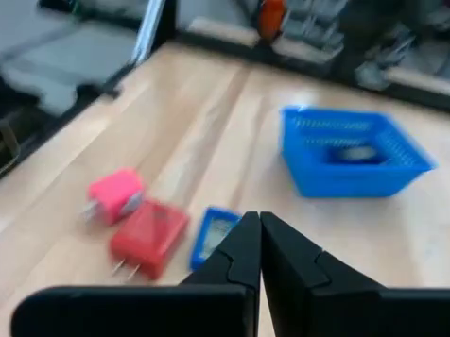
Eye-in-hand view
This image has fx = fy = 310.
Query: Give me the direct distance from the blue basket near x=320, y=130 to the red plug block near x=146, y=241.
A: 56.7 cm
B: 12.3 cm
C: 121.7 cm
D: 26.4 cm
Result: D
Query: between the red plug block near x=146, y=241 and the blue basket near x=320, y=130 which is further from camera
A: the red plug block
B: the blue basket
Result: B
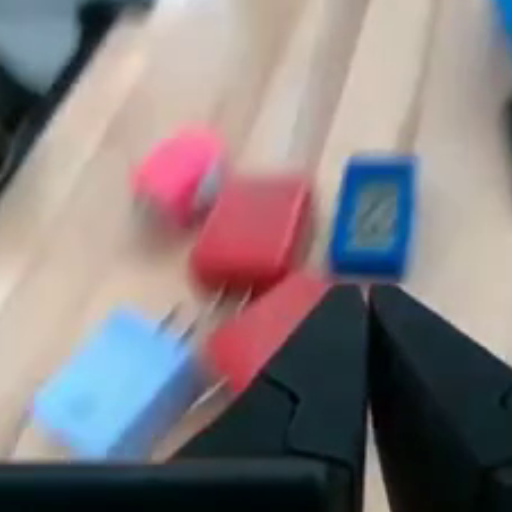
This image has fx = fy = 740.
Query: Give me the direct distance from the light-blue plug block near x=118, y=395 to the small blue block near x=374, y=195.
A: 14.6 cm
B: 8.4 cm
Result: A
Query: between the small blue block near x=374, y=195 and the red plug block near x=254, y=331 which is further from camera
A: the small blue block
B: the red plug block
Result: A
